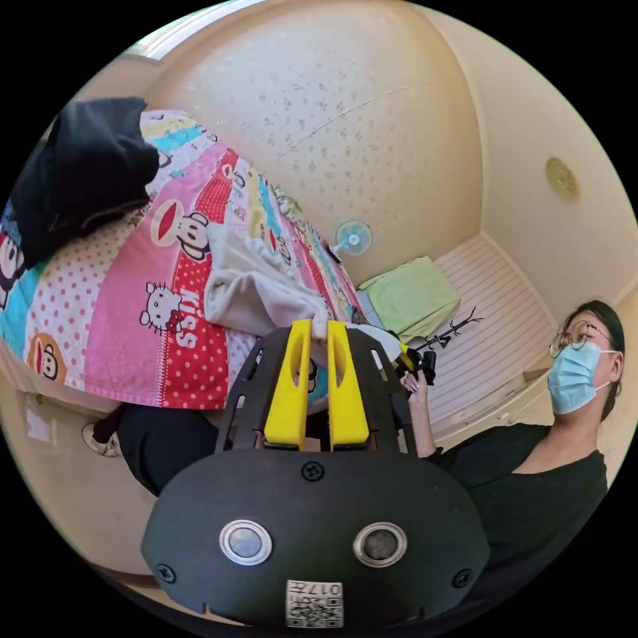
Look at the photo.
Would you say pixel [454, 222] is behind pixel [340, 289], depth-wise, from the camera's view?
=> yes
So how far away from us is pixel [457, 407] in this picture?
=> 6.7 ft
Looking at this photo, what's the depth of pixel [455, 300]?
=> 6.9 ft
Tell me how far into the scene pixel [472, 423] sits, measured from the camera.
=> 4.3 ft
